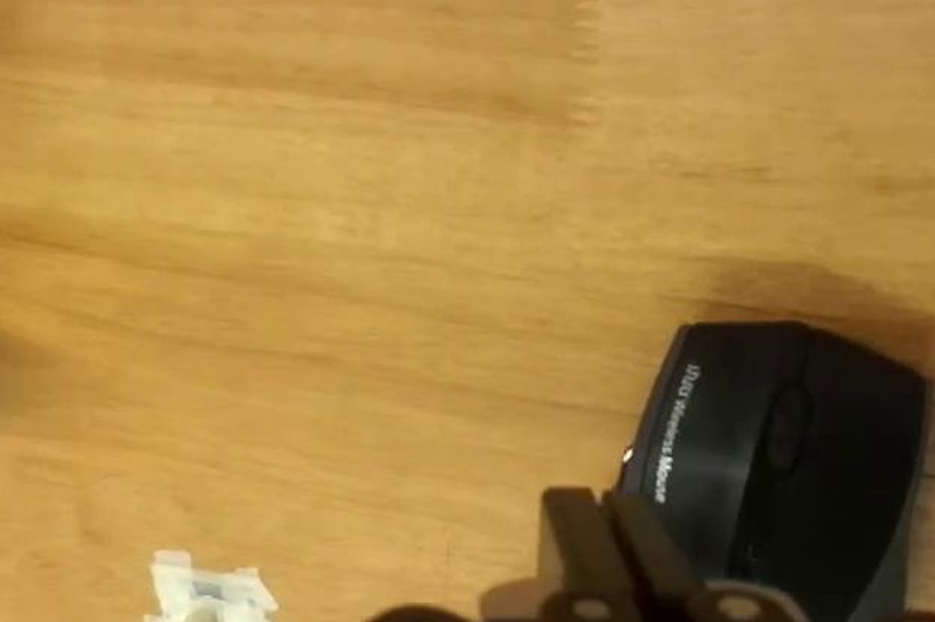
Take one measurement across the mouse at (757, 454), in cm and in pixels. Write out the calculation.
Actual size ≈ 6.1 cm
Endpoints: (644, 407), (911, 519)
Apparent size = √((911 − 644)² + (519 − 407)²) = 290 px
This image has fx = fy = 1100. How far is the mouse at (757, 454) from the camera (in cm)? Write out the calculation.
Depth = focal length × actual size ÷ apparent size = 1100 × 6.1 ÷ 290 = 23.1 cm
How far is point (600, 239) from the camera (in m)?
0.26
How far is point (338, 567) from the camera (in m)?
0.32
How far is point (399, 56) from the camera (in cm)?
25.5
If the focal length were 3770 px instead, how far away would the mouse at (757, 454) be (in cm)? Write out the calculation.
Depth = focal length × actual size ÷ apparent size = 3770 × 6.1 ÷ 290 = 79.3 cm
